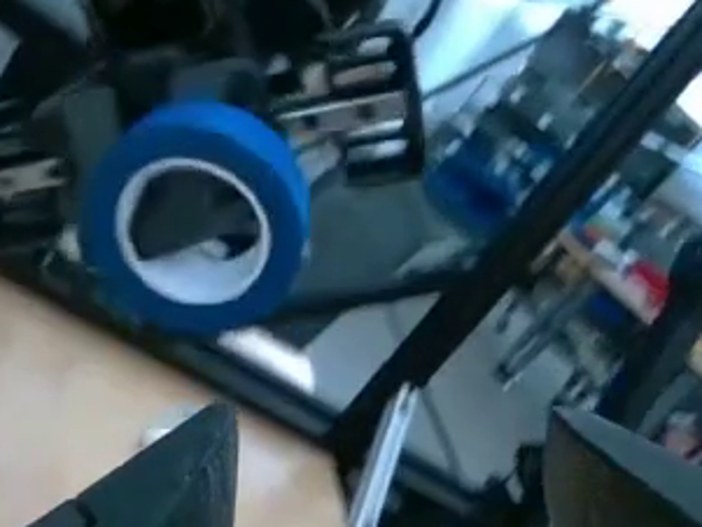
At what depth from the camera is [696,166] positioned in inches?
188.12

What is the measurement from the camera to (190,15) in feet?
0.903

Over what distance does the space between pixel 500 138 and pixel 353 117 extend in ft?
14.954

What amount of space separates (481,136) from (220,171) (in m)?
4.667

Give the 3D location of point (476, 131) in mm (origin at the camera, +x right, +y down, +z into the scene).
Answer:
(764, -806, 4724)

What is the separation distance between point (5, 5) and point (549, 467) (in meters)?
0.874

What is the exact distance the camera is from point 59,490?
1.506 feet

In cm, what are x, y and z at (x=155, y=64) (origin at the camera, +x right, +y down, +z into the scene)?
(-7.2, -7.3, 27.5)

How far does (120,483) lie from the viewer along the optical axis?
0.078 m

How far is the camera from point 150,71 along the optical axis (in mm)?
273

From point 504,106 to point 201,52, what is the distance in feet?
14.988

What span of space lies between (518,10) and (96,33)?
4462mm

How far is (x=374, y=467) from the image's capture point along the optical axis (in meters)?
0.689

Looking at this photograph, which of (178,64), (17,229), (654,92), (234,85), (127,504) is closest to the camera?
(127,504)

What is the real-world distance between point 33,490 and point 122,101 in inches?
11.35

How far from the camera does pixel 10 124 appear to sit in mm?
280

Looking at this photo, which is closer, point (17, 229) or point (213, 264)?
point (213, 264)

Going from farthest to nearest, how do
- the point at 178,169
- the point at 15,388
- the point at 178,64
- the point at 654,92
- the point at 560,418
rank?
the point at 654,92 > the point at 15,388 > the point at 178,64 > the point at 178,169 > the point at 560,418

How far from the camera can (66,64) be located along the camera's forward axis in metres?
0.830

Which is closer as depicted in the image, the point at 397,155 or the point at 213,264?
the point at 213,264

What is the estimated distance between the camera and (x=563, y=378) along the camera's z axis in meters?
5.099

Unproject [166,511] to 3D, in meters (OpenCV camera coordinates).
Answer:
(-0.018, 0.024, 0.071)

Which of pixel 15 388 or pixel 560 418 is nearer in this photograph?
pixel 560 418
